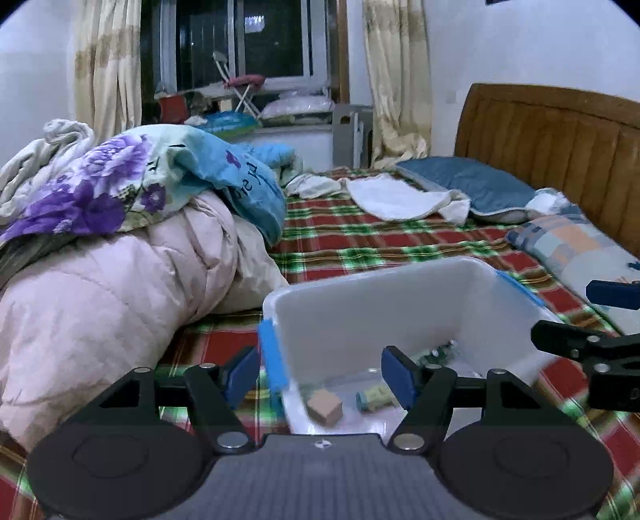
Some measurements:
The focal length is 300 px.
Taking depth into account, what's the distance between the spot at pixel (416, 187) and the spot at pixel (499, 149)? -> 49.2 centimeters
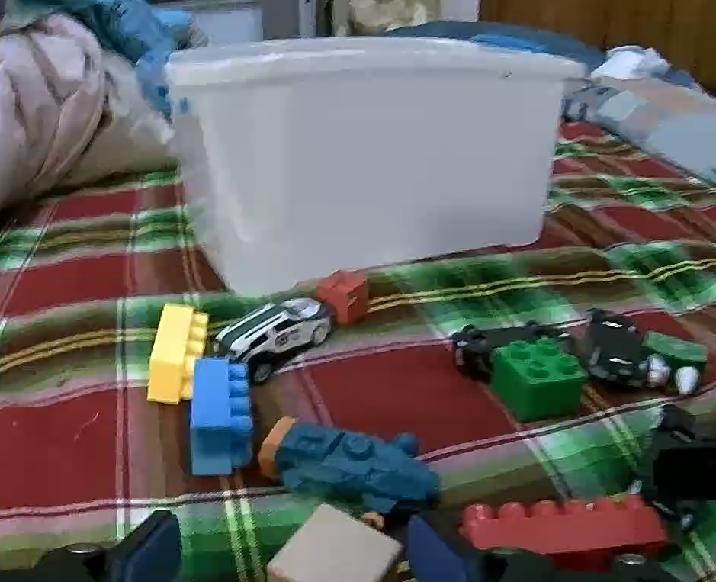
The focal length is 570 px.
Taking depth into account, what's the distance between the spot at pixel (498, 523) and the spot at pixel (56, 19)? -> 61.9 centimeters
